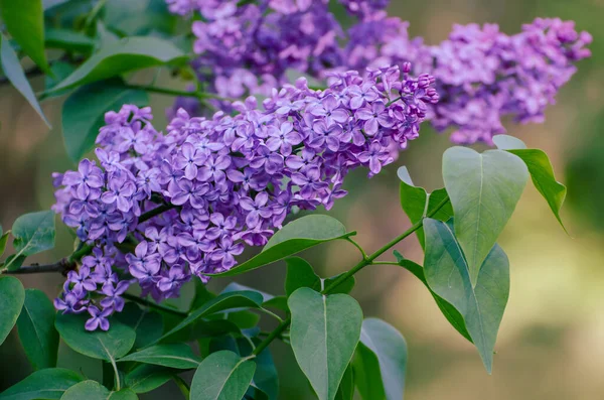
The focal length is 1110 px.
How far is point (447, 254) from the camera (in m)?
0.484
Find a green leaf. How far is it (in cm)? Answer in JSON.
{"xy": [462, 289], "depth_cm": 47.4}
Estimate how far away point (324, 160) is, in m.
0.523
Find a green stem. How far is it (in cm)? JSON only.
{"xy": [350, 273], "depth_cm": 50.4}
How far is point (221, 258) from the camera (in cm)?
53.1
